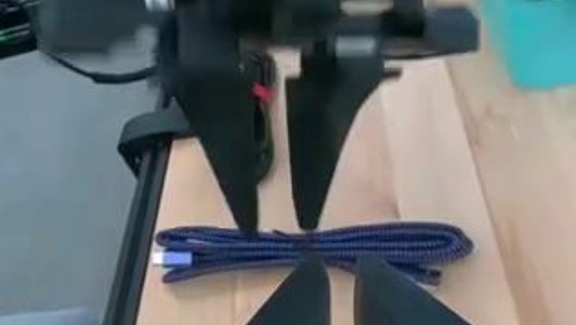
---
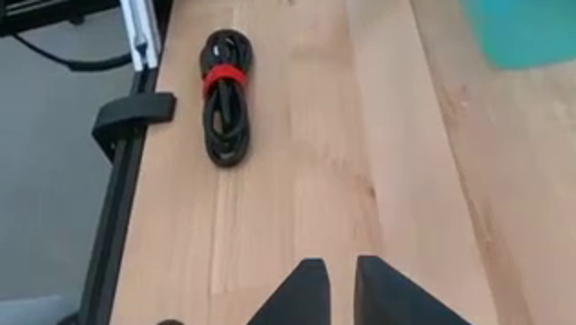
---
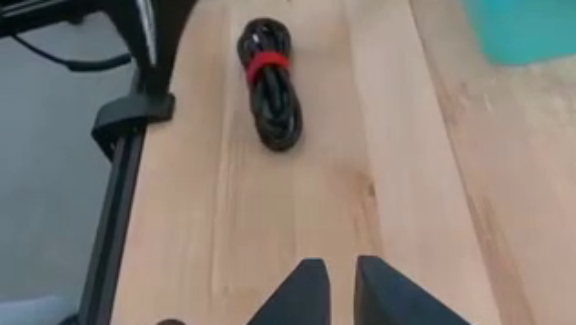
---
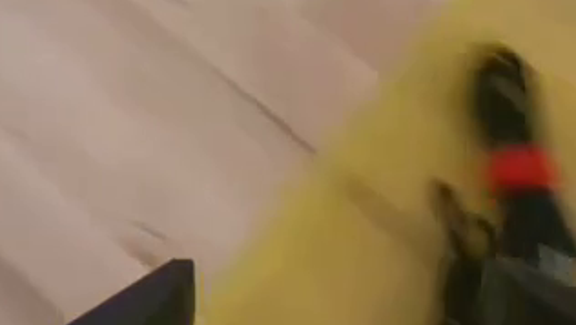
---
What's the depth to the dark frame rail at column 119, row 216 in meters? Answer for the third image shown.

0.367

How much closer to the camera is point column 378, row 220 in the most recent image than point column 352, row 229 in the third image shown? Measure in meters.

0.044

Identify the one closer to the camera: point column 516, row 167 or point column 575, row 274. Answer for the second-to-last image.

point column 575, row 274

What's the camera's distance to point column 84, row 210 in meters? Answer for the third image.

1.523

